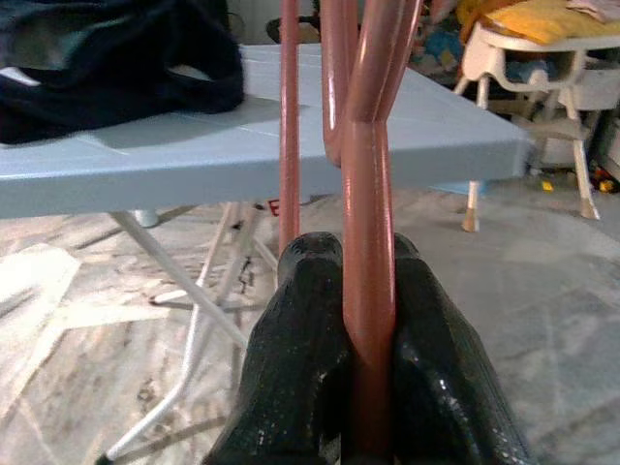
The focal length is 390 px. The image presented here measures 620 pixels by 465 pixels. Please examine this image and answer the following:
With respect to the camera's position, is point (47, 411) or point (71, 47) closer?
point (71, 47)

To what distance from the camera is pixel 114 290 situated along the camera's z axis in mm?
1317

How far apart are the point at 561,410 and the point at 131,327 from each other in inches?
45.52

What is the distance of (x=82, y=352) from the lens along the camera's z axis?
1106 mm

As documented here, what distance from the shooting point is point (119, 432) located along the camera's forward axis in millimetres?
903

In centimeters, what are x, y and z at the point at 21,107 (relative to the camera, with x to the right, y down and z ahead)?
(-28.5, -11.8, 38.8)

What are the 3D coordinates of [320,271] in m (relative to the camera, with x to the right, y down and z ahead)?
(0.002, 0.008, 0.070)

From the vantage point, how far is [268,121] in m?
0.421

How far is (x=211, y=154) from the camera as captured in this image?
351 millimetres

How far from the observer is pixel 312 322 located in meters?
0.060

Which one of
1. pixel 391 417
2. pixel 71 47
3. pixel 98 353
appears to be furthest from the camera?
pixel 98 353

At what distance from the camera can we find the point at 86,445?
88.5 cm

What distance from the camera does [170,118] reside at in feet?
1.457

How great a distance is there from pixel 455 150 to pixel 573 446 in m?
0.828

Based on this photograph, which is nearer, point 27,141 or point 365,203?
point 365,203

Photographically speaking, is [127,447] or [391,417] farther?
[127,447]

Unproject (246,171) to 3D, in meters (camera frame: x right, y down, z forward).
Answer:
(-0.057, -0.050, 0.357)

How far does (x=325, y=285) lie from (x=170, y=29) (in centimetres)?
42.1

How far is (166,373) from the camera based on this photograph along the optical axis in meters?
1.033

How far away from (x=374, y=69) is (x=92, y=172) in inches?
13.32

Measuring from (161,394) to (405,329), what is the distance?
1.074 m

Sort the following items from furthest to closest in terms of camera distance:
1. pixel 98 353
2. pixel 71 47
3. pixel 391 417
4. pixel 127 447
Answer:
pixel 98 353, pixel 127 447, pixel 71 47, pixel 391 417

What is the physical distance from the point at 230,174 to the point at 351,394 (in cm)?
31.5
